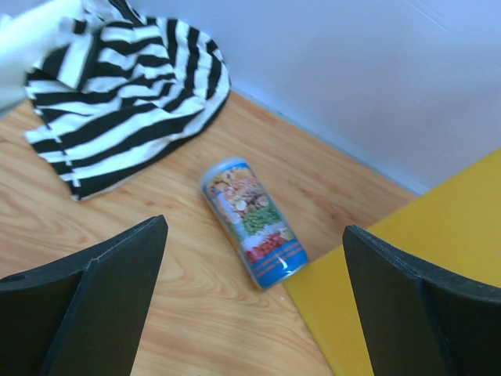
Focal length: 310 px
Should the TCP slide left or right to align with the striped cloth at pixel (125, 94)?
Left.
